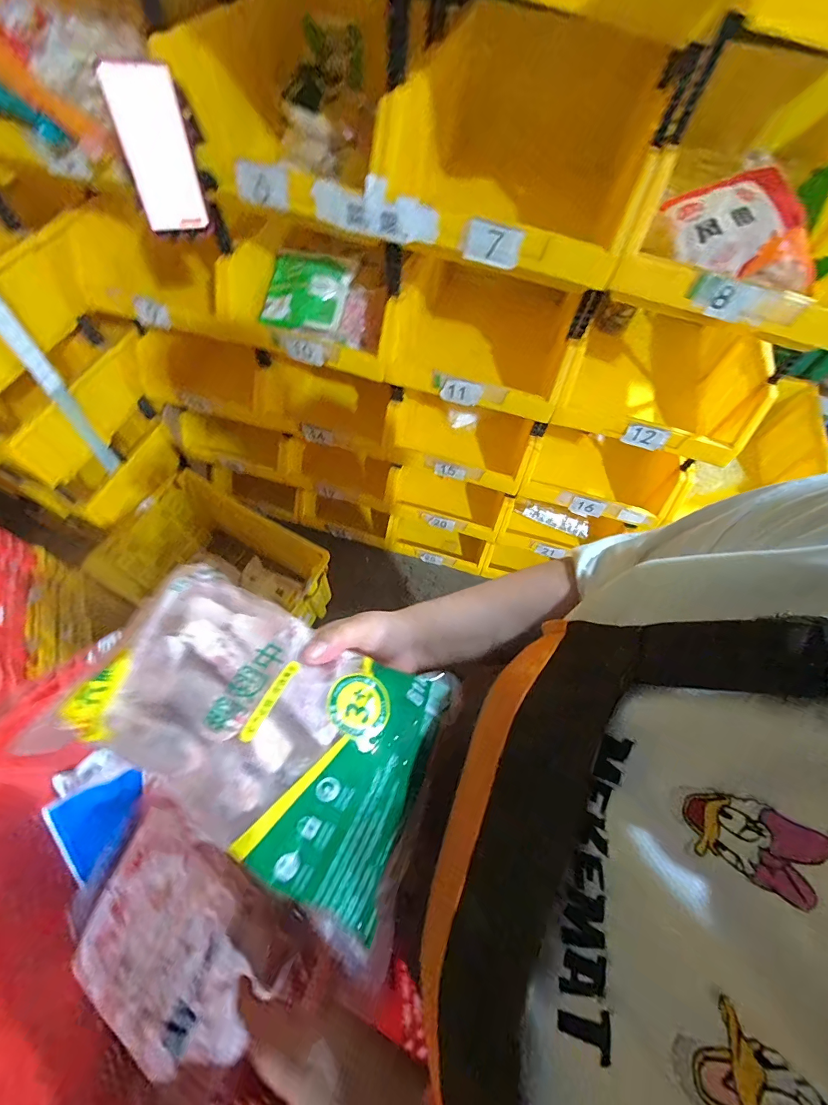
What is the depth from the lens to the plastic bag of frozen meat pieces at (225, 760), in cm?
29.4
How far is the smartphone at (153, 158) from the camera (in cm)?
52.5
